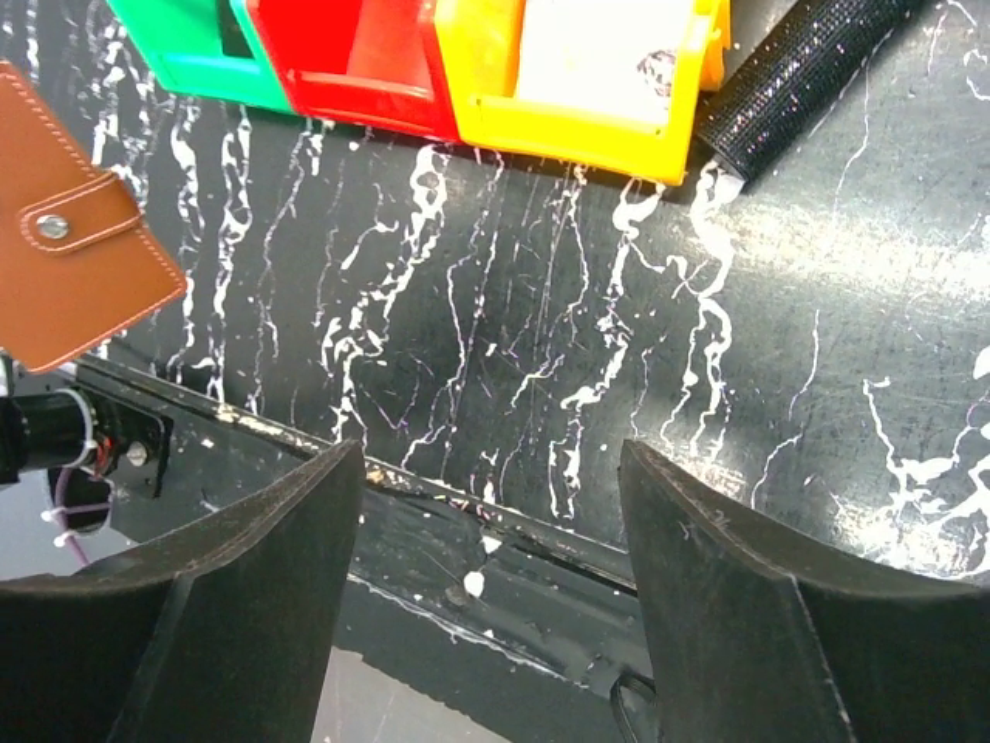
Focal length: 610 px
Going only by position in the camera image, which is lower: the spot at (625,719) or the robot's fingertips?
The spot at (625,719)

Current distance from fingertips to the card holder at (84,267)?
20.6 cm

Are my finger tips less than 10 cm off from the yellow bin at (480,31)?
Nope

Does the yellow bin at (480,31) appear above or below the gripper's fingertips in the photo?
Above

